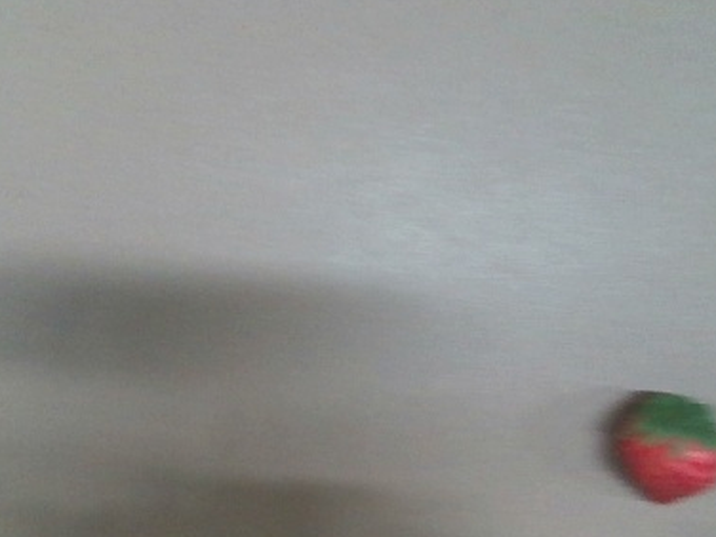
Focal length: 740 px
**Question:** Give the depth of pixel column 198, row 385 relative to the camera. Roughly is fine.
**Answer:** 23 cm

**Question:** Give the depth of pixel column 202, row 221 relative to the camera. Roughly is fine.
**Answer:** 23 cm

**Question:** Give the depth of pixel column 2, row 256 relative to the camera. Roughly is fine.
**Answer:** 23 cm

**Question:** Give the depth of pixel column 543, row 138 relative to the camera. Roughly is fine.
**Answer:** 24 cm

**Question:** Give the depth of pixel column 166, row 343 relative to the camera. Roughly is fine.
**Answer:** 23 cm

